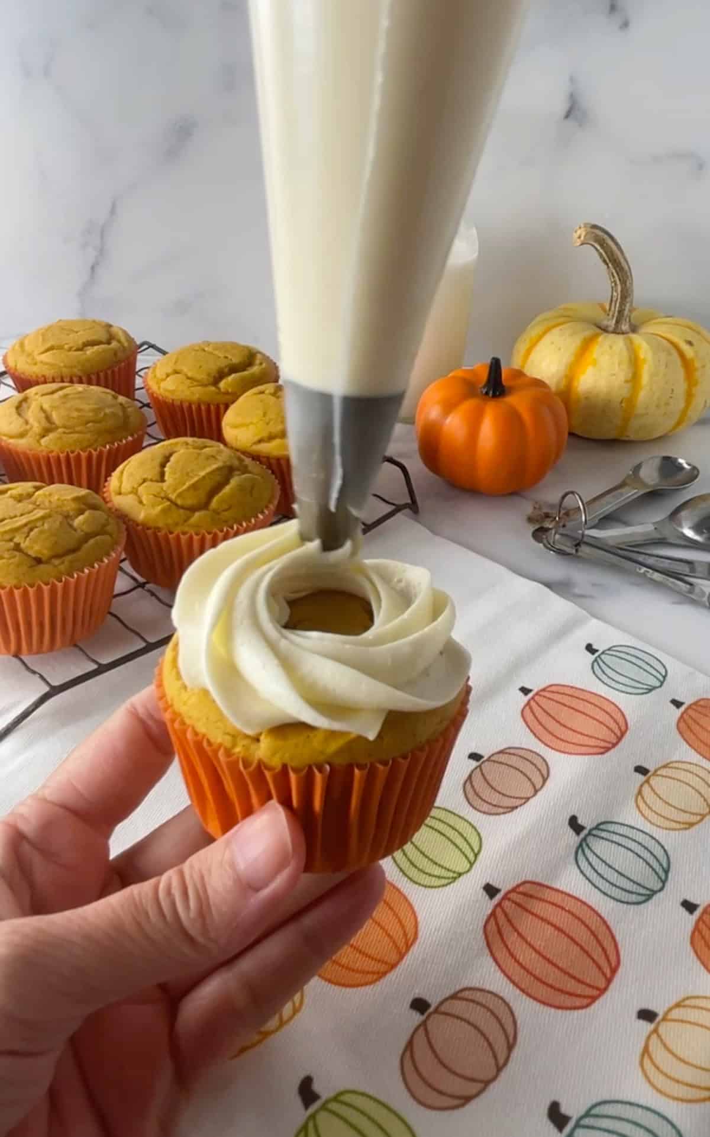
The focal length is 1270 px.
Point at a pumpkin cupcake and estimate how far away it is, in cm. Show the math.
Location: (313, 691)
Opposite edges: (222, 545), (406, 841)
Span in pixels = sqrt((406 - 222)**2 + (841 - 545)**2) = 349 px
True span ~ 7.9 cm
Depth = focal length * true span / span in pixels = 1270 * 7.9 / 349 = 28.7 cm
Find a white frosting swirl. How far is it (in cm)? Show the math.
Location: (313, 660)
Opposite edges: (173, 612), (468, 664)
Span in pixels = sqrt((468 - 173)**2 + (664 - 612)**2) = 300 px
True span ~ 6.7 cm
Depth = focal length * true span / span in pixels = 1270 * 6.7 / 300 = 28.4 cm
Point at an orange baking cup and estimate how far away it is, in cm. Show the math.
Location: (317, 792)
Opposite edges: (183, 777), (431, 806)
Span in pixels = sqrt((431 - 183)**2 + (806 - 777)**2) = 250 px
True span ~ 5.9 cm
Depth = focal length * true span / span in pixels = 1270 * 5.9 / 250 = 30.0 cm
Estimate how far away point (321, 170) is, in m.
0.196
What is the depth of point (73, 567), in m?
0.421
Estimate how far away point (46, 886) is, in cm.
32.6
